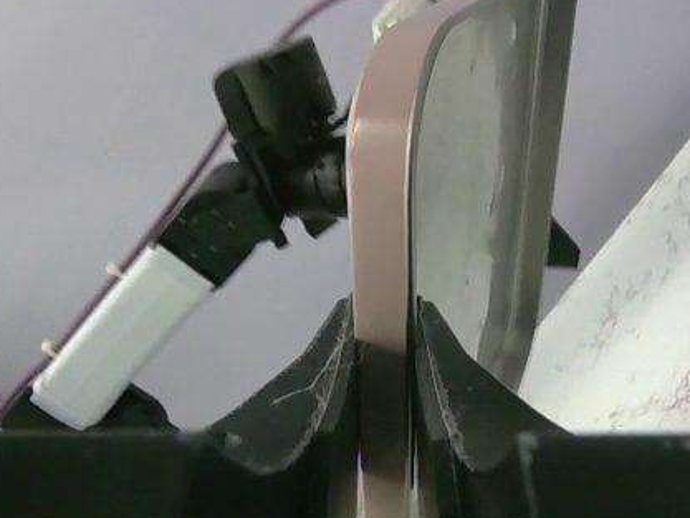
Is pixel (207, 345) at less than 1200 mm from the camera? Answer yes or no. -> Yes.
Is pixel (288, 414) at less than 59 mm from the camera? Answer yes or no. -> No.
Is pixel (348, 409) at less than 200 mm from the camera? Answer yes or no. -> Yes.
